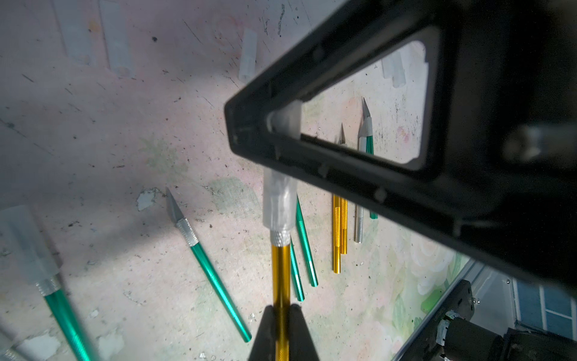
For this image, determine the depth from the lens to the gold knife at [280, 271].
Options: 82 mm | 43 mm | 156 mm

82 mm

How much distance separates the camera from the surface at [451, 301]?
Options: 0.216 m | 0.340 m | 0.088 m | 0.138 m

0.340 m

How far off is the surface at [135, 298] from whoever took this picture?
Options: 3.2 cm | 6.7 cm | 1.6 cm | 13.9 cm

13.9 cm

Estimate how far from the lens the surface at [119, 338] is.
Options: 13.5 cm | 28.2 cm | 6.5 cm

13.5 cm

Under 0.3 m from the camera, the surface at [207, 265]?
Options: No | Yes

Yes

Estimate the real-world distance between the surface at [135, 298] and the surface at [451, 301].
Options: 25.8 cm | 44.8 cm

44.8 cm

